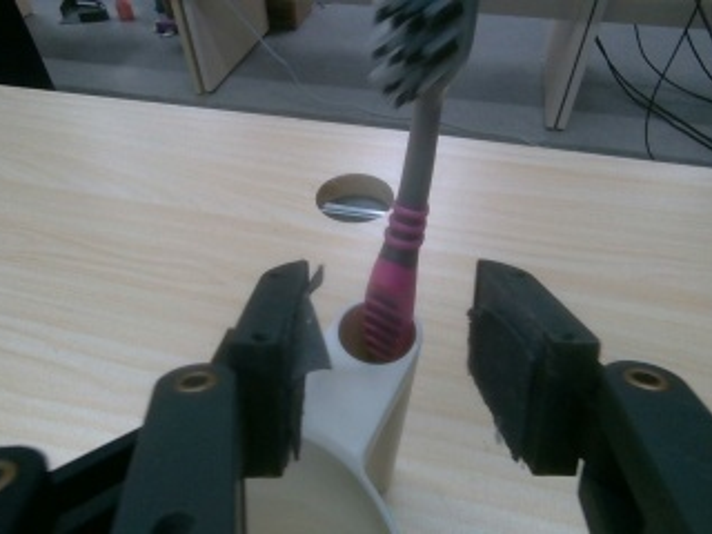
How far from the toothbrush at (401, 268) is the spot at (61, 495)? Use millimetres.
They're about 74 millimetres apart.
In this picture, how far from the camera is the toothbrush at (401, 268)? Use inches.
It's about 4.3 inches away.
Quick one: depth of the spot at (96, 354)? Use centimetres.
Around 23.3 centimetres.
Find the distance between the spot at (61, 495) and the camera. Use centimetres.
It's roughly 6.0 centimetres from the lens.
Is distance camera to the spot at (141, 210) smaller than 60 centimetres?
yep
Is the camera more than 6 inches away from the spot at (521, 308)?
nope
